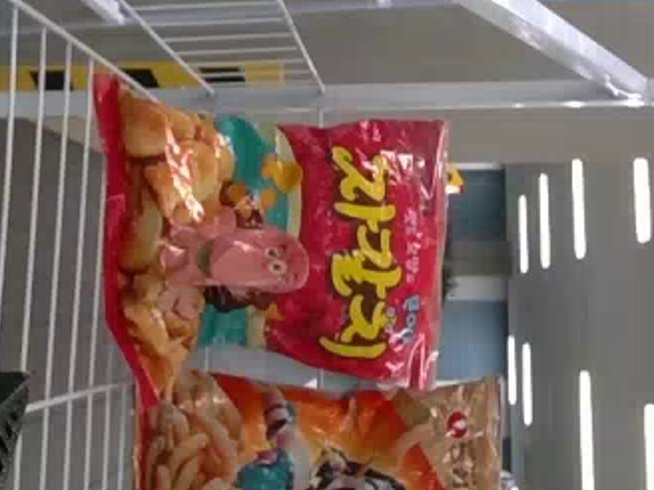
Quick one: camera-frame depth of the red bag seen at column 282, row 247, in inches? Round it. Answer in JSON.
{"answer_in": 17}

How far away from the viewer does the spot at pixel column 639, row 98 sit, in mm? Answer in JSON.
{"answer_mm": 501}

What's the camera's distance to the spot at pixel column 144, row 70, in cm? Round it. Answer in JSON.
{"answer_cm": 159}

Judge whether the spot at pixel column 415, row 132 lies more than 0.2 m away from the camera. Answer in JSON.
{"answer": true}

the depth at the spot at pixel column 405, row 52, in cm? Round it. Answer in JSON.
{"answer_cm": 154}

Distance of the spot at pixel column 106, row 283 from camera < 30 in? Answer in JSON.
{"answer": true}

